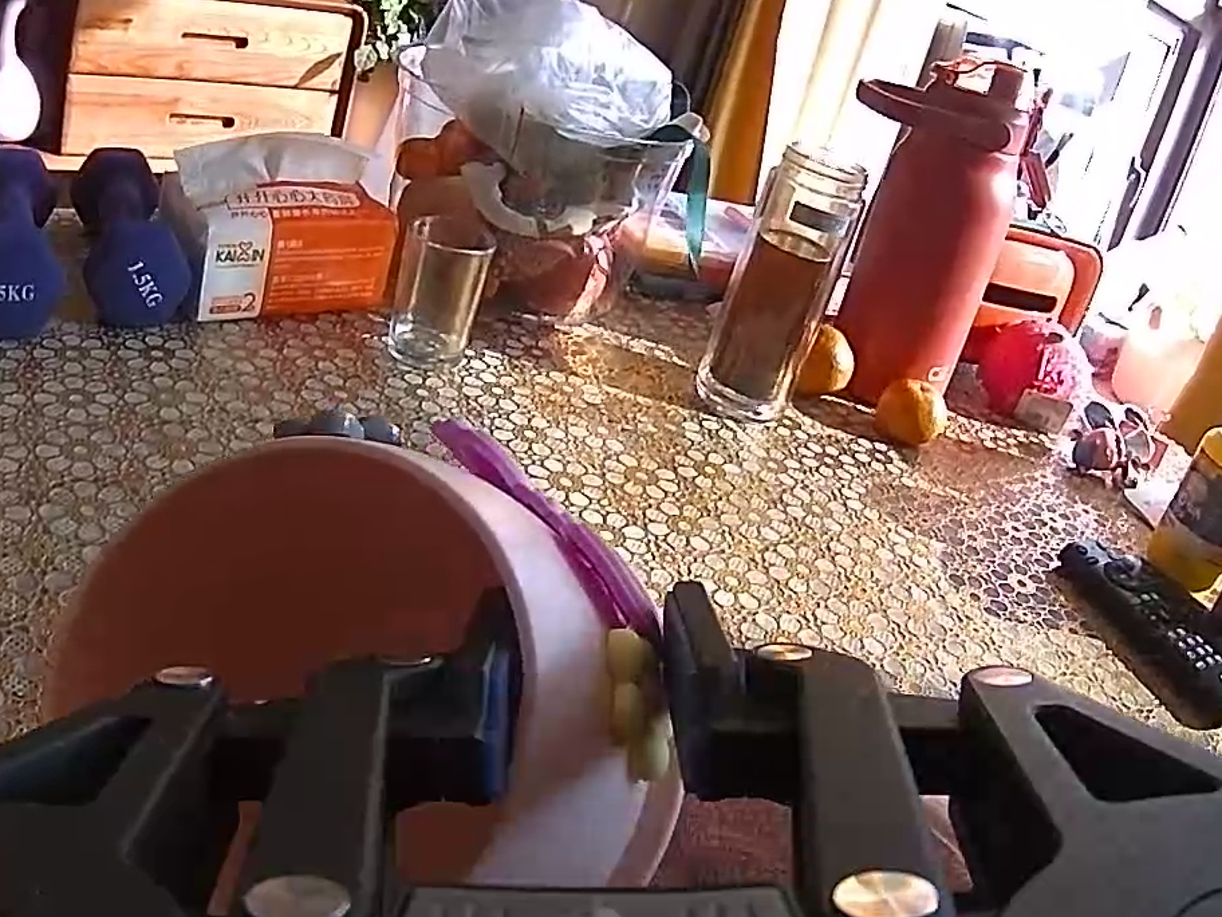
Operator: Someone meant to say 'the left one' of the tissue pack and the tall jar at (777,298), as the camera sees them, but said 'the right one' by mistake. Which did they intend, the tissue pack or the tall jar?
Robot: the tissue pack
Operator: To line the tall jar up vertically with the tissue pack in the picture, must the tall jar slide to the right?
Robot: no
